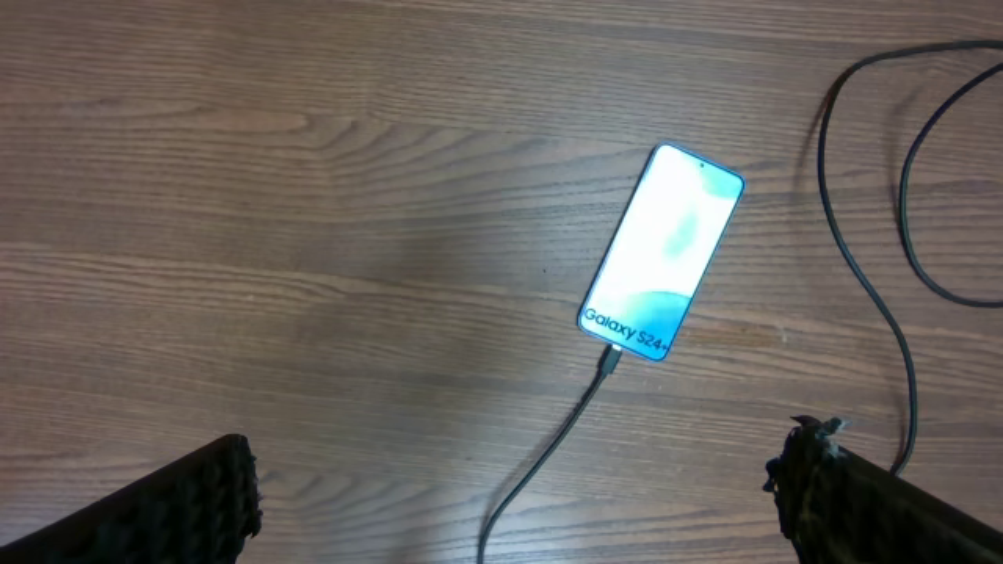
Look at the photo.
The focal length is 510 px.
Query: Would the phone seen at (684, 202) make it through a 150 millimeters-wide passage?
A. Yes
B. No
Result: A. Yes
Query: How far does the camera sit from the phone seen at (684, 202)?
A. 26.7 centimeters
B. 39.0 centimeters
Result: B. 39.0 centimeters
